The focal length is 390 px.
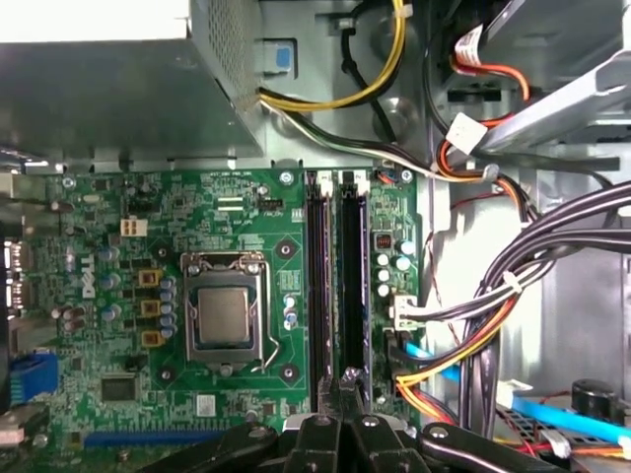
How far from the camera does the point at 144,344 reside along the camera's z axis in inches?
9.13

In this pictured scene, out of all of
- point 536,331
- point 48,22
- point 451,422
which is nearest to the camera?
point 48,22

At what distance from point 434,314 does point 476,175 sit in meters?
0.081

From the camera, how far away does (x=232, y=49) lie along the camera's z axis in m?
0.148

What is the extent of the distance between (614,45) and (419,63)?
100 millimetres

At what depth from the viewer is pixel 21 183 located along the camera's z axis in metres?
0.215

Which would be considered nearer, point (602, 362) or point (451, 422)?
point (451, 422)

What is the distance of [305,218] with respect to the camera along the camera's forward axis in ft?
0.778

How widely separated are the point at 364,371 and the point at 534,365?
12.1 cm

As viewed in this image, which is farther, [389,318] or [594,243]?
[389,318]

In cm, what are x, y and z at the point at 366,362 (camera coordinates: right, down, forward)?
(2.9, 6.8, 21.9)

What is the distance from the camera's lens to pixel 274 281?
0.238 m

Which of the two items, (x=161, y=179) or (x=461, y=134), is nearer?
(x=461, y=134)

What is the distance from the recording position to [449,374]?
201mm

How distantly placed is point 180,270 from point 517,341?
0.222 metres

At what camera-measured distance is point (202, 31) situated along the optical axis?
107 millimetres

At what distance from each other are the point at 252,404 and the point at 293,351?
0.136 feet

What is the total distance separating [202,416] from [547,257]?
212mm

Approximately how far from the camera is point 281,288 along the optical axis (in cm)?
23.9

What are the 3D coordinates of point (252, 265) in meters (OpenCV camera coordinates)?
(-0.037, 0.014, 0.236)

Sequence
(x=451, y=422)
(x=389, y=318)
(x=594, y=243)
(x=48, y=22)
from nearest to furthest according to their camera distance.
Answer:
1. (x=48, y=22)
2. (x=594, y=243)
3. (x=451, y=422)
4. (x=389, y=318)

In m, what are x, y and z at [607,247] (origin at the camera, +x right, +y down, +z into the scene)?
(0.121, 0.002, 0.160)

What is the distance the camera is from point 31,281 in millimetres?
237
